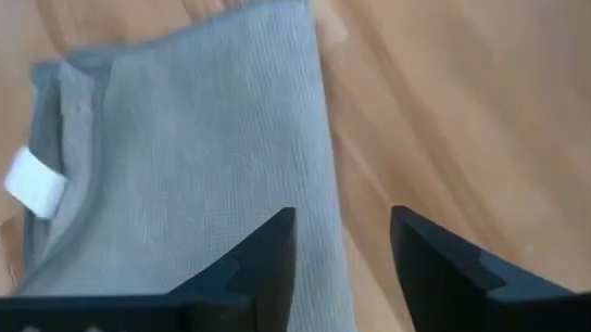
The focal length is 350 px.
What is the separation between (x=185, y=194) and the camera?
6.71 inches

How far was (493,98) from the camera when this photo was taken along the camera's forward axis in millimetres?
139

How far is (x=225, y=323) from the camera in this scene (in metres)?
0.045

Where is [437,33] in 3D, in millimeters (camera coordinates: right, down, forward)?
(61, -57, 147)

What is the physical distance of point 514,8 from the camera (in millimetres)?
139

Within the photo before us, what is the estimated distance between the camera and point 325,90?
0.525ft

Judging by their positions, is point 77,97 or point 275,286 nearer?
point 275,286

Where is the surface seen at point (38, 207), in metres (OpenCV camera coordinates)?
(-0.133, 0.022, 0.187)

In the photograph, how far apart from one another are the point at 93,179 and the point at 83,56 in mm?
69

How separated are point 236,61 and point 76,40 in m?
0.109

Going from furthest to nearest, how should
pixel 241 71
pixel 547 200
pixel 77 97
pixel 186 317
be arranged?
pixel 77 97
pixel 241 71
pixel 547 200
pixel 186 317

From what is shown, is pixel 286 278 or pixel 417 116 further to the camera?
pixel 417 116

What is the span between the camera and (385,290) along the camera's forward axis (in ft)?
0.477

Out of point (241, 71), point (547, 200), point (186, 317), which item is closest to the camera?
point (186, 317)

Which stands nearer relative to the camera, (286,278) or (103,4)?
(286,278)

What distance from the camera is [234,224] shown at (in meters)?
0.161

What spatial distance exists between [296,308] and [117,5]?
187mm

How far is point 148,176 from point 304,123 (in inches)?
3.30

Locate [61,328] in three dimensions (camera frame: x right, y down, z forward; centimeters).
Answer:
(-2.4, 1.6, 3.7)

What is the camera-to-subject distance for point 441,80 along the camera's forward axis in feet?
0.477

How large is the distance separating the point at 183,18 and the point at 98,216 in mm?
111

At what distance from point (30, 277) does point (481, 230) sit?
22.2 cm

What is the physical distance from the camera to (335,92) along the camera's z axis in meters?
0.158
